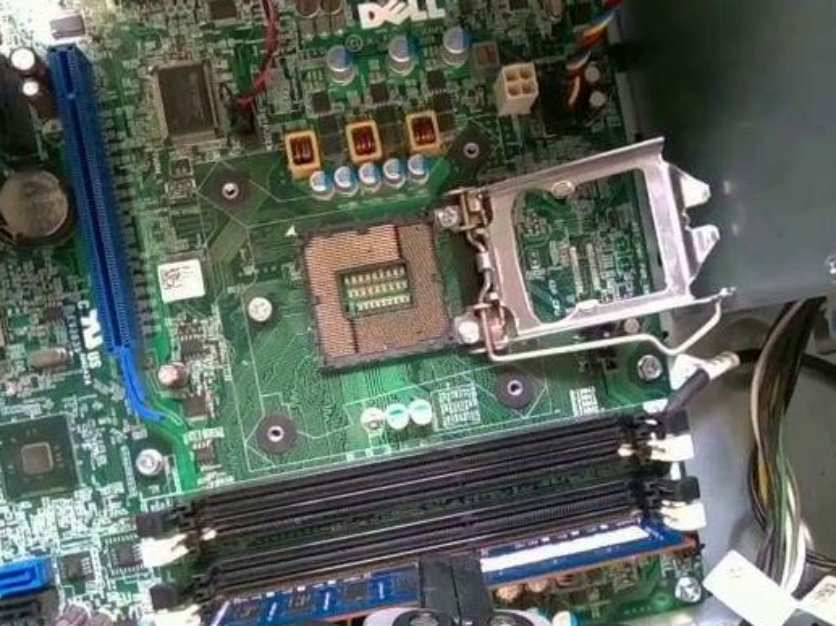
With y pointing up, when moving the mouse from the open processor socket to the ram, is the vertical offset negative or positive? Negative
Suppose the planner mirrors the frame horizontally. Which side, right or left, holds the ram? Left
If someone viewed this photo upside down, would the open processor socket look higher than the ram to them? No
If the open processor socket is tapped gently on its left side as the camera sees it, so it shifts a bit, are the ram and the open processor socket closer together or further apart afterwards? Closer together
